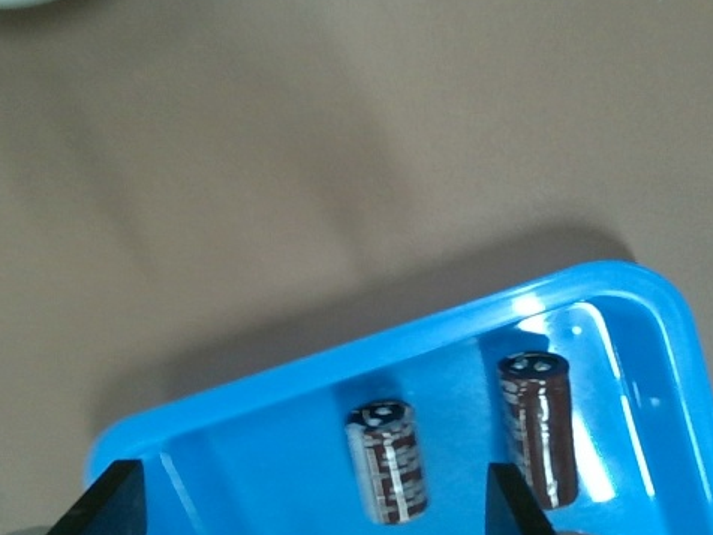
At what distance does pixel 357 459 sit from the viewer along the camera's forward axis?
25.0 cm

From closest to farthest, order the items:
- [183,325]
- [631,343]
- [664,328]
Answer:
[664,328] → [631,343] → [183,325]

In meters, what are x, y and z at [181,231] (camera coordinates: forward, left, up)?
(0.256, 0.077, 0.016)

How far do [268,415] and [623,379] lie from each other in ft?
0.533

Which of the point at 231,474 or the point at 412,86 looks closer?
the point at 412,86

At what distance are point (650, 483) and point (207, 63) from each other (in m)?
0.274

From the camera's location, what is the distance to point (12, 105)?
24.6 cm

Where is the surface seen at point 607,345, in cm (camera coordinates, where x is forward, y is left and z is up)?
(25.6, -11.1, -3.4)

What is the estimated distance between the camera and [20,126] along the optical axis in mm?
248

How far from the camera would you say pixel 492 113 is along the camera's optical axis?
239mm

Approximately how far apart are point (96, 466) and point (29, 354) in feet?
0.221

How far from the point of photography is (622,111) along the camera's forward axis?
236 millimetres

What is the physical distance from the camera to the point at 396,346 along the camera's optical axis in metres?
0.231

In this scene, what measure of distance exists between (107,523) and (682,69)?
0.252 metres

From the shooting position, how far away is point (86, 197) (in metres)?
0.254

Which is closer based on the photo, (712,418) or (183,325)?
(712,418)

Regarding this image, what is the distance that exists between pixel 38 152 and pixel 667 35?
265 mm

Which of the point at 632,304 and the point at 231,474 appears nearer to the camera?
the point at 632,304

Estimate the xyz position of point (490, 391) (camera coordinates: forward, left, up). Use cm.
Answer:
(26.4, -6.1, -5.7)

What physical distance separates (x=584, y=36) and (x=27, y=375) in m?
0.290

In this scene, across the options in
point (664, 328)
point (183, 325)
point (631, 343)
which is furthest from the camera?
point (183, 325)

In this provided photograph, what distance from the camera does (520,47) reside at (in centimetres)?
23.2

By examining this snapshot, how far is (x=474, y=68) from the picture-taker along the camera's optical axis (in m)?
0.235
